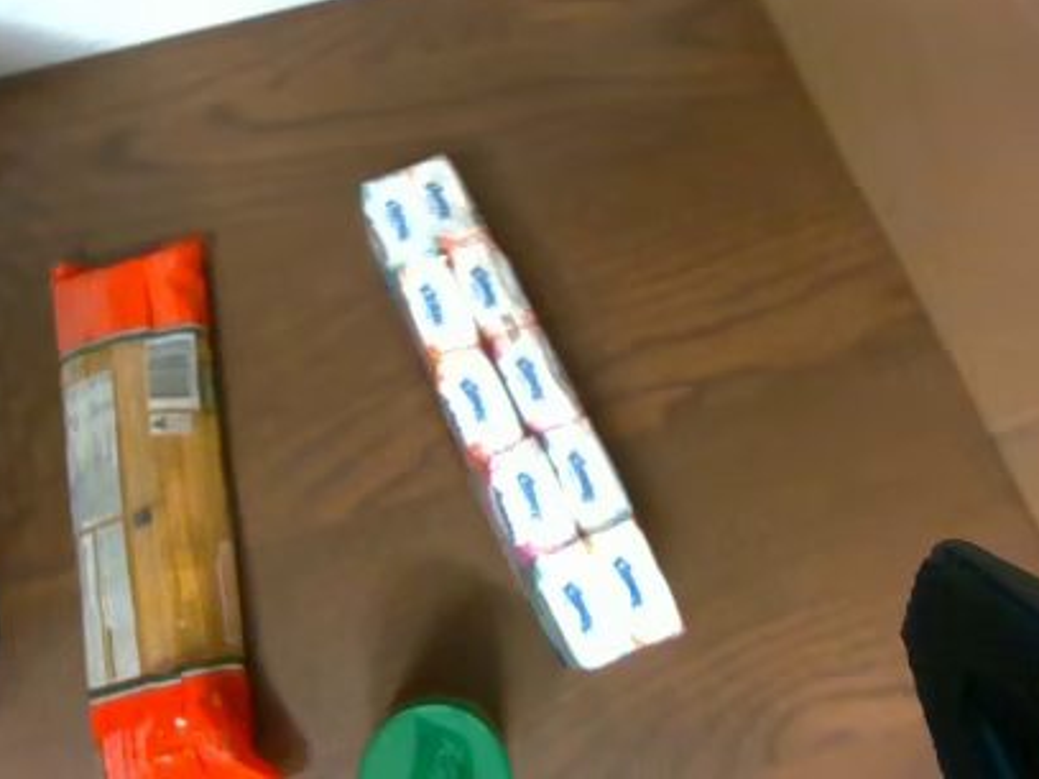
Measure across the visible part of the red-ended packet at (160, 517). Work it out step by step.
True size: about 7.9 cm
Opposite edges: (74, 529), (228, 508)
Size in the image = sqrt((228 - 74)^2 + (529 - 508)^2) = 155 px
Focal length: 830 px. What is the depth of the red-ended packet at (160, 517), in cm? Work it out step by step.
Depth = focal length * true size / size in the image = 830 * 7.9 / 155 = 42.3 cm
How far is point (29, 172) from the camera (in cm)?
54.3
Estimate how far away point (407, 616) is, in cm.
44.3
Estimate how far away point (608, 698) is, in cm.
42.8
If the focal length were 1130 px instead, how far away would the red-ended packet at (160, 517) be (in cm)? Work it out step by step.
Depth = focal length * true size / size in the image = 1130 * 7.9 / 155 = 57.6 cm
